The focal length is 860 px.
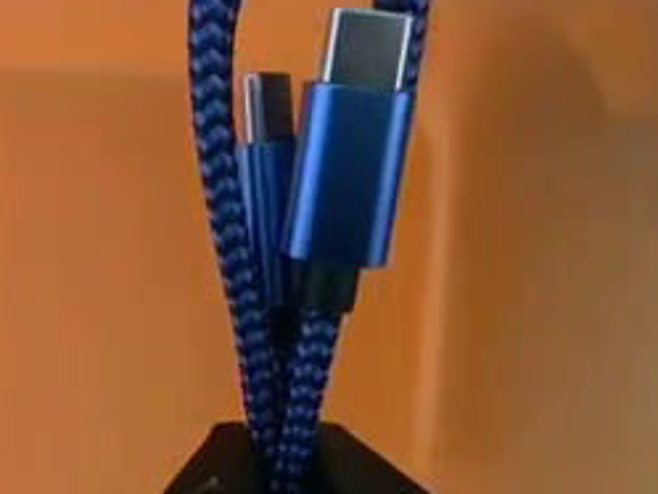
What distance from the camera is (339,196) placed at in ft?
0.302

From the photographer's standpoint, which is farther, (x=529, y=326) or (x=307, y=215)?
(x=529, y=326)

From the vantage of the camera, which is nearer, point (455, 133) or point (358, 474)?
point (358, 474)

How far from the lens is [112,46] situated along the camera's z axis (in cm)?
16.0

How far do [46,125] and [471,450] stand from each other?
4.29 inches

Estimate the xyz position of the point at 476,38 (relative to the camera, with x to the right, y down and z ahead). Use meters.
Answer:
(0.028, -0.040, 0.178)

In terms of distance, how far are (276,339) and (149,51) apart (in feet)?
0.277

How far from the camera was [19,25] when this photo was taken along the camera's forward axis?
0.507 ft

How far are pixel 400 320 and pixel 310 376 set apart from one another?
0.282 feet

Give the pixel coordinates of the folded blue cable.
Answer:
(297, 157)

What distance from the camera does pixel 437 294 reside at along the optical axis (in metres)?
0.181

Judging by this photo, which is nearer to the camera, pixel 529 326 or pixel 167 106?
pixel 167 106

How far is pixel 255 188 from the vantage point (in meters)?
0.096

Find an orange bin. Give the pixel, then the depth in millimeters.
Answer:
[1,262], 158 millimeters

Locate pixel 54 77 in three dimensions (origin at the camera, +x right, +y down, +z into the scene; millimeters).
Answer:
(-51, -32, 157)

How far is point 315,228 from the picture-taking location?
0.092 meters

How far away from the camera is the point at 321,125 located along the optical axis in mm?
91

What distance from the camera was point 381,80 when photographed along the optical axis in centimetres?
9.2

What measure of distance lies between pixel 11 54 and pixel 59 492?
0.281ft
